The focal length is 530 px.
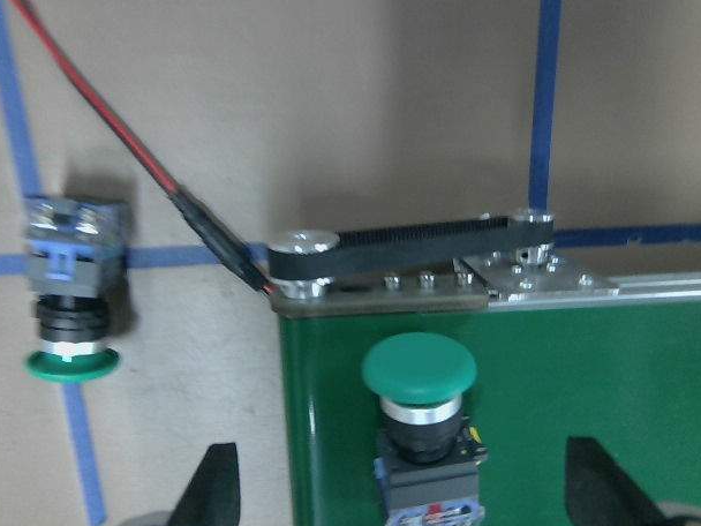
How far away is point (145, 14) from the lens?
0.227 metres

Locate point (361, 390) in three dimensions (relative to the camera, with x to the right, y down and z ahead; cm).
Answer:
(0.4, 4.9, 20.7)

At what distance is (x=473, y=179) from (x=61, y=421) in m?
0.244

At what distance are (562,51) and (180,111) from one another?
0.582 ft

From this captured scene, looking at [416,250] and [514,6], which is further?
[514,6]

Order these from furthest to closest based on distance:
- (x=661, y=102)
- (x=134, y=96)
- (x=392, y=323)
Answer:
(x=661, y=102), (x=134, y=96), (x=392, y=323)

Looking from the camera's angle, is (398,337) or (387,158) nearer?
(398,337)

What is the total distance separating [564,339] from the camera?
20.9 centimetres

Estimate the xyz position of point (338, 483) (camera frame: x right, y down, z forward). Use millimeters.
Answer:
(-5, 90, 218)

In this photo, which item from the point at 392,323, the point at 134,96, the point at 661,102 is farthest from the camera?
the point at 661,102

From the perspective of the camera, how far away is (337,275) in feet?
0.638

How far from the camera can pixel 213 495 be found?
122 millimetres

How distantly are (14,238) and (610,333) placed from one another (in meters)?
0.266

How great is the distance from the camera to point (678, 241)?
279 mm

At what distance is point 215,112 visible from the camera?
9.50 inches

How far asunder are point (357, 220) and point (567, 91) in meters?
0.117

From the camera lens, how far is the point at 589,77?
25.2 centimetres

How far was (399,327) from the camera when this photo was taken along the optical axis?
20.0 centimetres

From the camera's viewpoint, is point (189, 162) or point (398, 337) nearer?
point (398, 337)

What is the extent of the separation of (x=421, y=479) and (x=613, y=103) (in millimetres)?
195

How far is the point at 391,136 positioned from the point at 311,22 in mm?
61

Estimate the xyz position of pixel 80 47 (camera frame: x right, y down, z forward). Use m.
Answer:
(-0.116, -0.092, 0.229)

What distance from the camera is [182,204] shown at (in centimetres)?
24.7
